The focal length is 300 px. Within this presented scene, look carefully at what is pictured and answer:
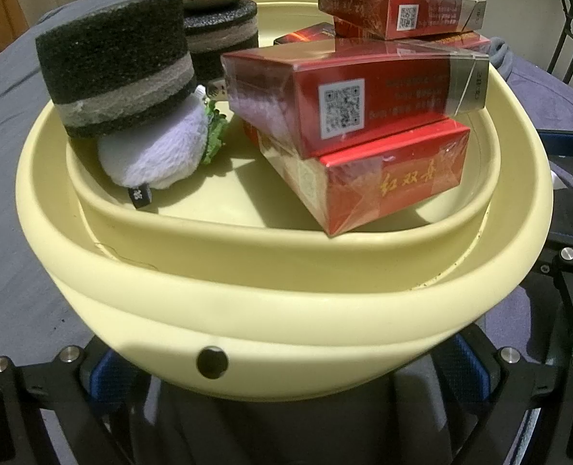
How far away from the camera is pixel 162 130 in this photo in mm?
109

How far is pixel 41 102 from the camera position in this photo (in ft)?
0.575

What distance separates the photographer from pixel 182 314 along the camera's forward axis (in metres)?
0.064

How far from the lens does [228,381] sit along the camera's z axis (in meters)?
0.062

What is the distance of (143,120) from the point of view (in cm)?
10.3

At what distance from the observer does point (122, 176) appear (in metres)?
0.110

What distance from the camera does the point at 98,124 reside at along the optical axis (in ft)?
0.312

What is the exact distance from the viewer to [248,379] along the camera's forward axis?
0.202ft
